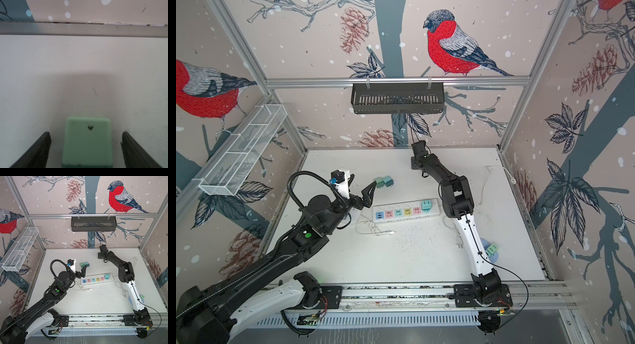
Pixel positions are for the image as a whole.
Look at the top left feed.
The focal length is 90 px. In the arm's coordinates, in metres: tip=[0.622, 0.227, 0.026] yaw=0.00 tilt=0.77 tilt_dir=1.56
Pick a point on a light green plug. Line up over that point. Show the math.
Light green plug: pixel (87, 142)
Spot straight below the gripper: (85, 136)
Error right in the picture ≈ 0.001 m
Error up in the picture ≈ -0.001 m
Picture right, in the arm's axes = (cos(yaw), sin(yaw)) = (cos(0.00), sin(0.00)) = (1.000, 0.000)
Picture up, in the arm's axes = (-sin(yaw), cos(yaw)) = (0.000, 1.000)
Move = error right × picture right + error up × picture up = 0.001 × (1.000, 0.000) + (-0.001) × (0.000, 1.000) = (0.001, -0.001) m
Goal = tip + move = (0.622, 0.227) + (0.001, -0.001) = (0.623, 0.226) m
Distance to move = √(0.001² + (-0.001)²) = 0.001 m
Lined up already (within 0.02 m)? 0.001 < 0.02, so yes
